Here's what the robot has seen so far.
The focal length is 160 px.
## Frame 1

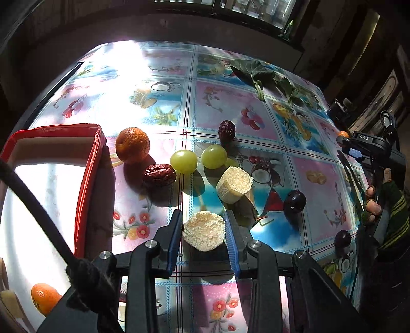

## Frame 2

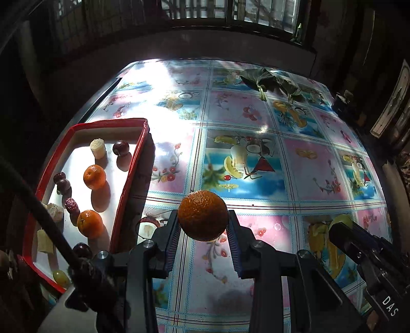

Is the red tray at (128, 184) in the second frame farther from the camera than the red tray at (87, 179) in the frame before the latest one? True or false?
True.

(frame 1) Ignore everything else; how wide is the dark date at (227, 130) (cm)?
2 cm.

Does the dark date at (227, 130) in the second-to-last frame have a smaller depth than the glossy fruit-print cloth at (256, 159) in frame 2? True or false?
True.

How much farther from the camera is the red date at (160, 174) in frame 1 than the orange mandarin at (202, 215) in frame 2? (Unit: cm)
3 cm.

